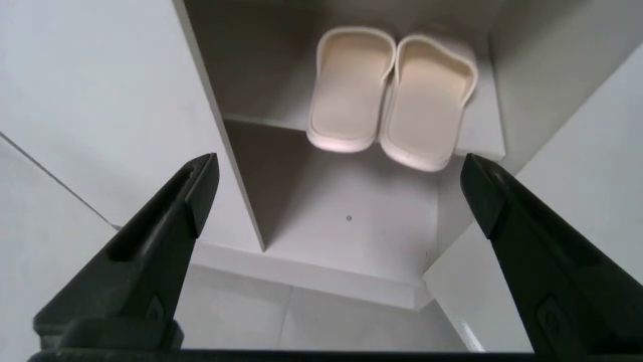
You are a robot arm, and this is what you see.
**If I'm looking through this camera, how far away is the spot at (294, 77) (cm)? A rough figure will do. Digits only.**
39

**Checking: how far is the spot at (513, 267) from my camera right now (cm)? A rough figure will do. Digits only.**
9

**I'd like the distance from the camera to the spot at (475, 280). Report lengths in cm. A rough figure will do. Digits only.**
36

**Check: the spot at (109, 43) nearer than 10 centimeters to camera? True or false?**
false

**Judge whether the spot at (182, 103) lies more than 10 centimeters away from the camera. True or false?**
true

